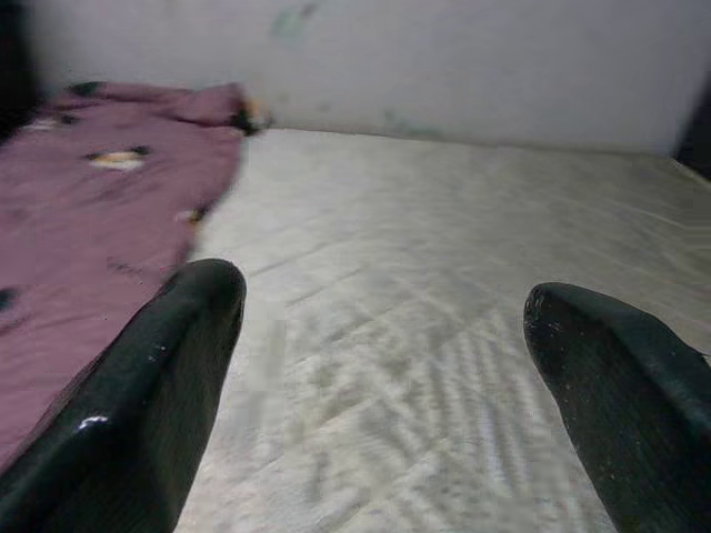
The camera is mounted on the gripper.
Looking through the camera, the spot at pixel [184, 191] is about 850mm away.
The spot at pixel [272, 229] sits 820mm from the camera.
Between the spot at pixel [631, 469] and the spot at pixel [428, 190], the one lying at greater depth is the spot at pixel [428, 190].
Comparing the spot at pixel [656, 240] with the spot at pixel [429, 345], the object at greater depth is the spot at pixel [656, 240].
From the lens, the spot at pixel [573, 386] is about 83mm away.
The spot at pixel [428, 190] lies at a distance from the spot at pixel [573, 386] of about 939mm.
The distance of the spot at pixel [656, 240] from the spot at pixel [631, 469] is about 998mm.
